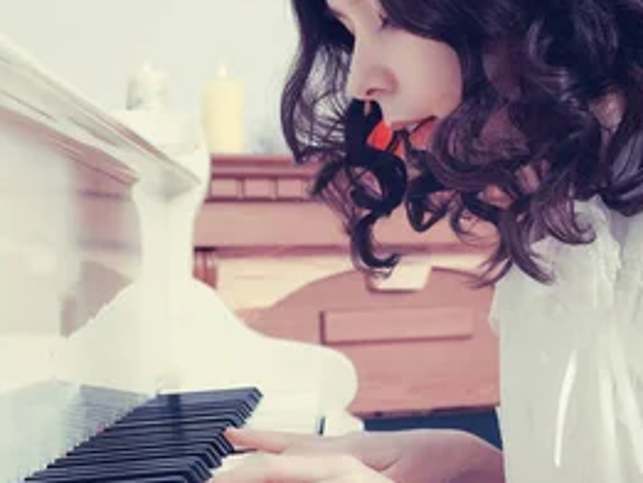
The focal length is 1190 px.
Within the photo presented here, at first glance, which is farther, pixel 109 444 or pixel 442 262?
pixel 442 262

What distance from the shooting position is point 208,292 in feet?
4.84

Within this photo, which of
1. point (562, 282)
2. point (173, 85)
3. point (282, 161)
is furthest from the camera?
point (173, 85)

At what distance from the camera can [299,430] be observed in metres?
1.10

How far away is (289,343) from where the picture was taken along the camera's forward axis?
59.7 inches

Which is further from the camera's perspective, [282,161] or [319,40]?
[282,161]

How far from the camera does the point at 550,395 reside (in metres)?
1.05

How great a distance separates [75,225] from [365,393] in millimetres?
1210

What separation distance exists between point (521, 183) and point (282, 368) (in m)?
0.58

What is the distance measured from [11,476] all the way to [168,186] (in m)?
0.68

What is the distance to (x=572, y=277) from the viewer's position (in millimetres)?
1024

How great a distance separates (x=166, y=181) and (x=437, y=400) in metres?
0.96

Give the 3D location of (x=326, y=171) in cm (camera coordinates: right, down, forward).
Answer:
(0, -8, 131)

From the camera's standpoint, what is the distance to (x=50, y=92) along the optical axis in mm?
761

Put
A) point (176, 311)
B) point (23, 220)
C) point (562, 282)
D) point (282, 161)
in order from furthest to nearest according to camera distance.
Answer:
point (282, 161) → point (176, 311) → point (562, 282) → point (23, 220)

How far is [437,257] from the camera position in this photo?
2.20 meters

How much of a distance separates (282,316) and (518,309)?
998 mm

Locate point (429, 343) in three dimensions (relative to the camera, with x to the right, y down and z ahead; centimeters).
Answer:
(20, 19, 220)

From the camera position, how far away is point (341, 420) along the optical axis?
52.6 inches

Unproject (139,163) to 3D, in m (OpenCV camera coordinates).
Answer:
(-0.19, -0.08, 1.19)

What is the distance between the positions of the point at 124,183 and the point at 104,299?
0.15 metres

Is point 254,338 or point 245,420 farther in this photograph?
point 254,338

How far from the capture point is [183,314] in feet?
4.79
